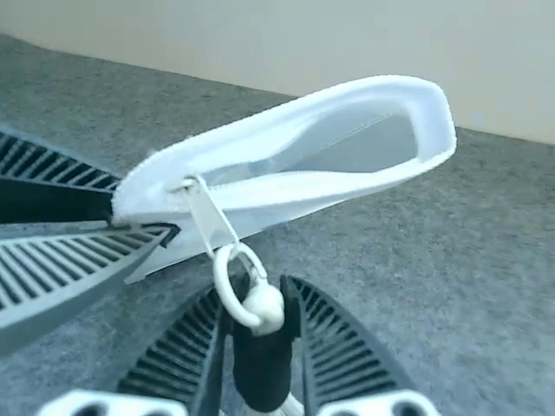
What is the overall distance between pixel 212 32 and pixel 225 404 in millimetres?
433

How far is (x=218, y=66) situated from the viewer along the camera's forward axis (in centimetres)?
51.6

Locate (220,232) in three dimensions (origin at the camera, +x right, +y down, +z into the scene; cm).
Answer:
(-2.2, 0.8, 12.4)

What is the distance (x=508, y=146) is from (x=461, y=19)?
14.2cm

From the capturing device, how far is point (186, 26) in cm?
50.0

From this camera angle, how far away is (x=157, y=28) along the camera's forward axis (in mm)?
516

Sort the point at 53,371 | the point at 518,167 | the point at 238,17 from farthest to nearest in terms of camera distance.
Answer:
the point at 238,17 → the point at 518,167 → the point at 53,371

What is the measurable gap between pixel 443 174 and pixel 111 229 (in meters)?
0.330

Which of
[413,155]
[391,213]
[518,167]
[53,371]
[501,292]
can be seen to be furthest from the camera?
[518,167]

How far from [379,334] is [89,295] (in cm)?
18.9

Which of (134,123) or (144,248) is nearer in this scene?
(144,248)

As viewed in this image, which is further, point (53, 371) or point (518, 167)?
point (518, 167)

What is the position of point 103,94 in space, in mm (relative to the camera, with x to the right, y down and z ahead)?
(-226, -140, 480)

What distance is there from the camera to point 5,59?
0.556 meters

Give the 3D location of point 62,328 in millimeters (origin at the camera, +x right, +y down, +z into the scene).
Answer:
(-139, 74, 242)

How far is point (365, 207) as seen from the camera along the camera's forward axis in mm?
338

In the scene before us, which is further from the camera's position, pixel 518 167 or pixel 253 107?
pixel 253 107

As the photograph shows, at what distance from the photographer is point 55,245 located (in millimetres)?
110

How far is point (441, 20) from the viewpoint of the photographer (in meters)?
0.400

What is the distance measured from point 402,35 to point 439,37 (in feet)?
0.122

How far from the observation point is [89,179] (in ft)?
0.462

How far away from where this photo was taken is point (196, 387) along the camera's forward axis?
0.265ft
